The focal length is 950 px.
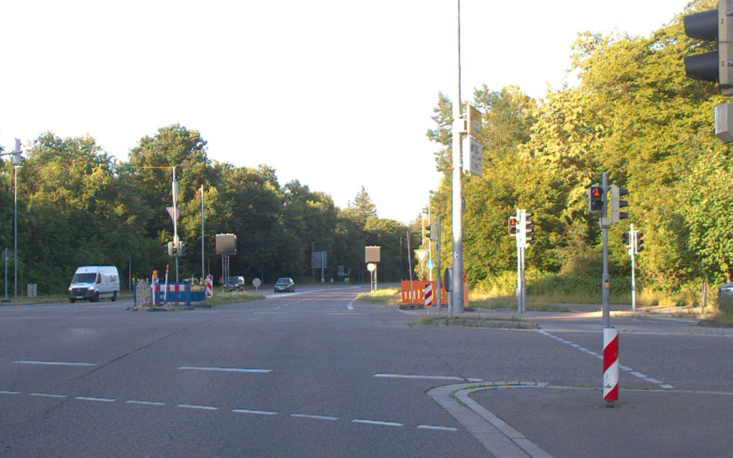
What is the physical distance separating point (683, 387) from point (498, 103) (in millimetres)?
68153

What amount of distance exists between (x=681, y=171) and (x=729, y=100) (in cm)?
4141

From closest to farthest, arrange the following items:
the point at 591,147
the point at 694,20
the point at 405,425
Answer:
1. the point at 694,20
2. the point at 405,425
3. the point at 591,147

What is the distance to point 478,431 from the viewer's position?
8835 millimetres

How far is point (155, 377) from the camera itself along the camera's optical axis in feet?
42.5

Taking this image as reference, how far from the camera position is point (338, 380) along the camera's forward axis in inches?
497

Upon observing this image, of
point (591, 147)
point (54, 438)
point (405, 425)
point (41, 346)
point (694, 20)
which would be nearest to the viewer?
point (694, 20)

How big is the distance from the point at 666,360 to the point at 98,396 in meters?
8.63

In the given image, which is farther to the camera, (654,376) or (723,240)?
(723,240)

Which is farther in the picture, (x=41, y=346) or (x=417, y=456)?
(x=41, y=346)

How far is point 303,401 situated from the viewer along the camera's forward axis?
1058cm

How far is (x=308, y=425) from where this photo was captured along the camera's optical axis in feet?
29.3

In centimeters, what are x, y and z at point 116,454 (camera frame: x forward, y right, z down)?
(757, -203, 175)

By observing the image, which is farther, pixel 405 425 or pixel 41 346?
pixel 41 346

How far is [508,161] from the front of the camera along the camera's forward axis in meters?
65.1

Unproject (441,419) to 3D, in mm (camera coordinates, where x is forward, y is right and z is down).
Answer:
(9380, 746, 1800)

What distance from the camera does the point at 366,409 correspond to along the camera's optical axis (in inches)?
394

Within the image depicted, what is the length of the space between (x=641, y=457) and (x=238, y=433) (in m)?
3.50

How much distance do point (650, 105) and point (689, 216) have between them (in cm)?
1265

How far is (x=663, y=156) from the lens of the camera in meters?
52.6

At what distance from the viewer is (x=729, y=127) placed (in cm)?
612

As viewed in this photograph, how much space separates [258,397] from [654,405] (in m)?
4.38

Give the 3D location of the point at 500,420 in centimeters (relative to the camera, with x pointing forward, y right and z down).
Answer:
(938, 132, 180)
